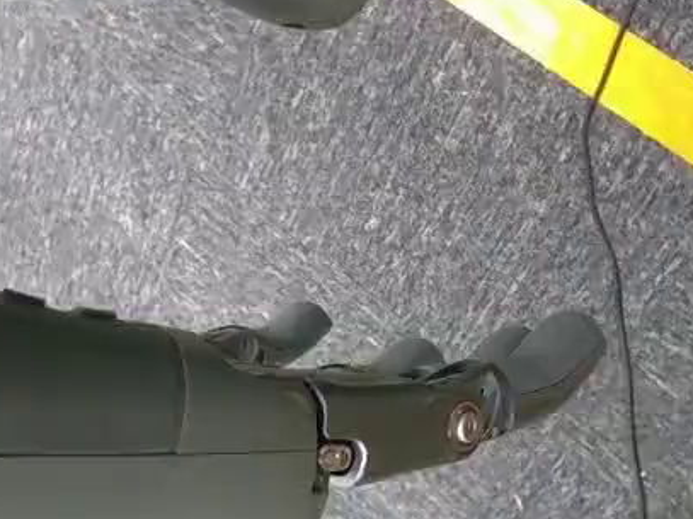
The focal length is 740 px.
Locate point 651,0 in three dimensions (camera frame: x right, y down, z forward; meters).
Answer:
(0.233, -0.198, 0.545)

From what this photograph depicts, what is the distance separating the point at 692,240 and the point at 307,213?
15.61 inches

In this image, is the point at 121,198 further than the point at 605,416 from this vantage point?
Yes

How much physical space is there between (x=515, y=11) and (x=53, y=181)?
0.715 metres

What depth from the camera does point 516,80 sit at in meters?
0.627

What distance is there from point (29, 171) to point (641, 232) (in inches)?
33.46

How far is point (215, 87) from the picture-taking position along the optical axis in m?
0.828

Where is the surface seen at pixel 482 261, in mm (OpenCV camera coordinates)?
(132, 2, 702)

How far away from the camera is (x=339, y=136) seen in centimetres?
75.4

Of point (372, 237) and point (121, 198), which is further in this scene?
point (121, 198)

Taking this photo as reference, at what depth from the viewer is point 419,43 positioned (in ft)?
2.196

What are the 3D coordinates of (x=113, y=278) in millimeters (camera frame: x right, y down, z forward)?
(-321, 26, 1047)

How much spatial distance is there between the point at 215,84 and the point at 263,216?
15.6 cm

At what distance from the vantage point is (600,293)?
64.3 cm

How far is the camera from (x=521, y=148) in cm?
64.4

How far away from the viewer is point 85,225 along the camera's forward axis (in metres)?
1.043

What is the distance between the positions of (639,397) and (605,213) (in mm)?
173

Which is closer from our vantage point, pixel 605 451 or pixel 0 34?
pixel 605 451

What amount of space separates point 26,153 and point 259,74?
46.2 centimetres

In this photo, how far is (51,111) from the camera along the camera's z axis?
3.314 feet

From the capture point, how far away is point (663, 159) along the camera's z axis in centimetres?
57.5
